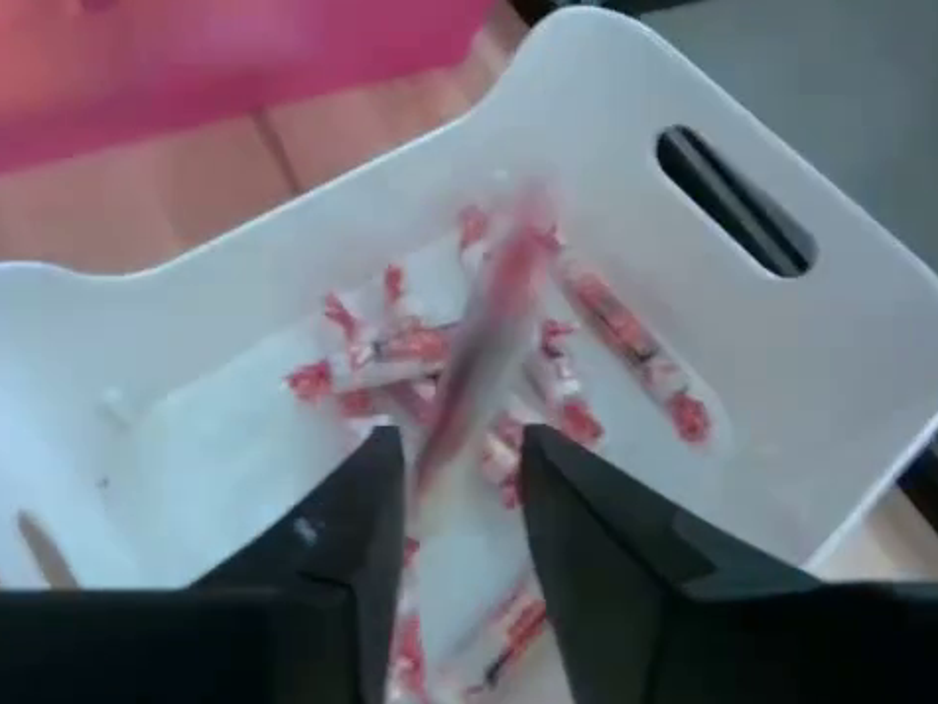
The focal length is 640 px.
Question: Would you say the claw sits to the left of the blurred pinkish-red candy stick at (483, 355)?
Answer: Yes

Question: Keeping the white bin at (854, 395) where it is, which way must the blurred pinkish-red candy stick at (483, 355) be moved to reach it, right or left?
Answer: Right

